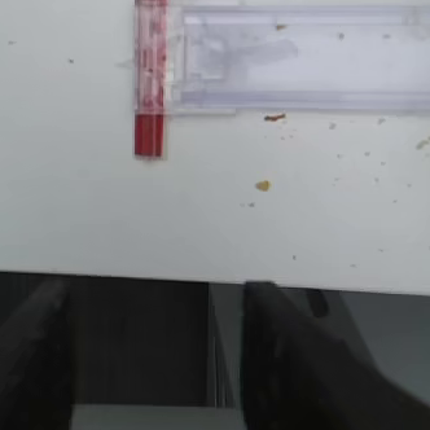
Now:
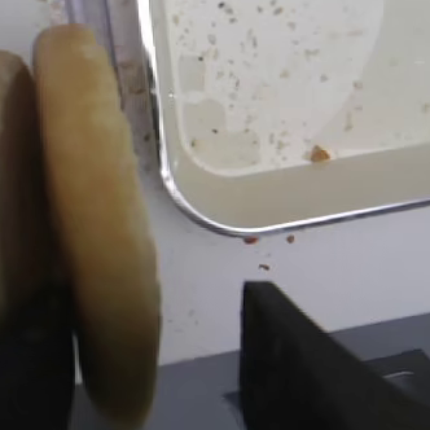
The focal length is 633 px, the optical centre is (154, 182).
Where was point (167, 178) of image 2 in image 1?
out of view
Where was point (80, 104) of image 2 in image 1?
out of view
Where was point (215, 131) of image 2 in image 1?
out of view
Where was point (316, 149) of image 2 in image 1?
out of view
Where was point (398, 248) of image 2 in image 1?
out of view
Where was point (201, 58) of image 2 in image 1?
out of view
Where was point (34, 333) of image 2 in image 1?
on the gripper
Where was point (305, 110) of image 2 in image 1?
out of view
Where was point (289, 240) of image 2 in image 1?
out of view
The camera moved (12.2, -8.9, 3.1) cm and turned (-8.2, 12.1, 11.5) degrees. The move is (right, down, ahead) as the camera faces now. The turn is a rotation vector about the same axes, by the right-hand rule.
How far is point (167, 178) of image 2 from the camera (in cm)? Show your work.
In image 1: out of view, so can't triangulate
Depth: about 18.1 cm
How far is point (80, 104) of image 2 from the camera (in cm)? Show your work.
In image 1: out of view, so can't triangulate
Depth: about 10.5 cm
